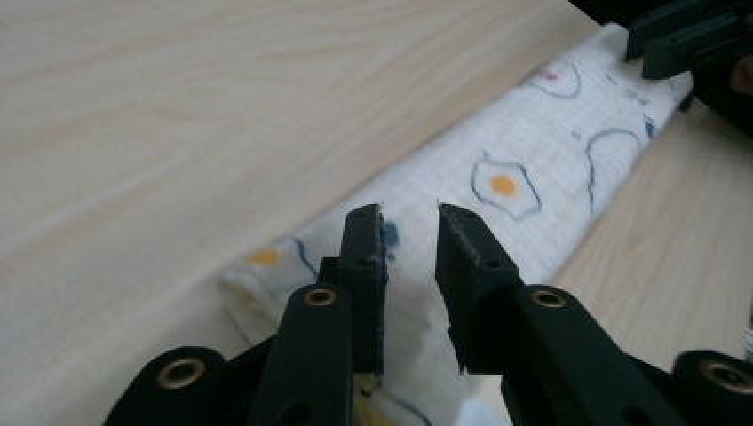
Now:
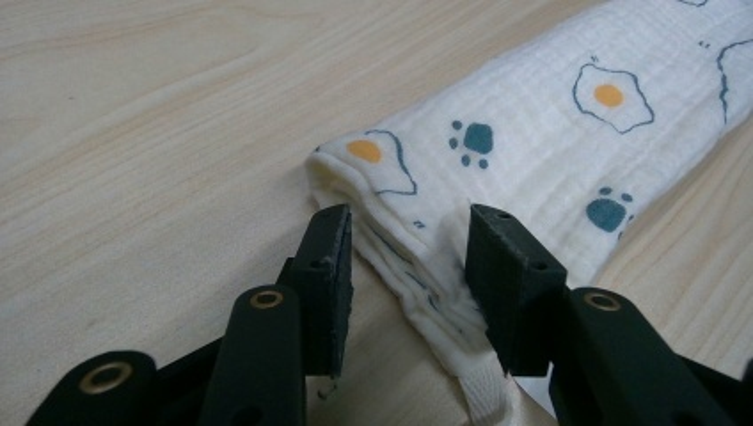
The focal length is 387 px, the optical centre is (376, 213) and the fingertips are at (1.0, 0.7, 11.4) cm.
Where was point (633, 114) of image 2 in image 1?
[525, 202]
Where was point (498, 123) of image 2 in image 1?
[401, 219]
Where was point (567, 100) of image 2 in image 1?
[466, 192]
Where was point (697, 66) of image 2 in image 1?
[572, 156]
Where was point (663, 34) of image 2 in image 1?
[543, 128]
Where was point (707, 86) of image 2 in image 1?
[579, 177]
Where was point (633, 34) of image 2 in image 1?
[518, 130]
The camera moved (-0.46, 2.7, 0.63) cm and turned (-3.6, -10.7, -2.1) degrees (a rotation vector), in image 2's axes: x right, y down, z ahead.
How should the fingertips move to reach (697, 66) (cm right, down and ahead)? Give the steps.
In image 1: (572, 156)
Lens distortion: small
Corrected for the turn = (572, 156) rotated by (3.6, 10.7, 2.1) degrees = (680, 132)
Disparity in y = 132 − 66 = 66 px
Pixels from centre = 132 − 213 = -81 px
Depth = (focal length × move down − pixels from centre × move ahead) / disparity = (387 × 2.7 − (-81) × 0.63) / 66 = (1044.9 − (-51.03)) / 66 = 1095.93 / 66 = 16.6 cm
Right of the camera = (x − centre x) × depth / focal length = (697 − 376) × 16.6 / 387 = 13.8 cm
Down from the camera = (y − centre y) × depth / focal length = (66 − 213) × 16.6 / 387 = -6.3 cm
Offset = (right, down, depth) − fingertips = (13.8, -6.3, 16.6) − (1.0, 0.7, 11.4) = (12.8, -7.0, 5.2) cm
Between the fingers? no
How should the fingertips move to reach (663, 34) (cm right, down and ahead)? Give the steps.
In image 1: (543, 128)
Lens distortion: small
Corrected for the turn = (543, 128) rotated by (3.6, 10.7, 2.1) degrees = (645, 100)
Disparity in y = 100 − 34 = 66 px
Pixels from centre = 100 − 213 = -113 px
Depth = (focal length × move down − pixels from centre × move ahead) / disparity = (387 × 2.7 − (-113) × 0.63) / 66 = (1044.9 − (-71.19)) / 66 = 1116.09 / 66 = 16.9 cm
Right of the camera ≈ 12.7 cm
Down from the camera ≈ -7.9 cm
Offset = (right, down, depth) − fingertips = (12.7, -7.9, 16.9) − (1.0, 0.7, 11.4) = (11.7, -8.6, 5.5) cm
Between the fingers? no
